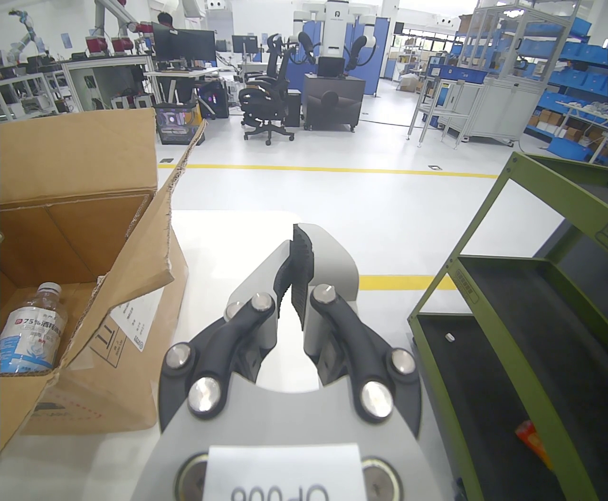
estimated depth of the brown cardboard box at <118, 361> (m): 0.19
sensor-to-spot at pixel <215, 476> distance (m): 0.04
distance from the brown cardboard box at <118, 361> to the spot at pixel <378, 60> (m): 5.96
nearest to cam (the spot at pixel <378, 60>|the spot at pixel <103, 50>): spot at pixel <103, 50>
Euclidean distance the spot at pixel <103, 50> to the spot at pixel <344, 118> (m): 3.15
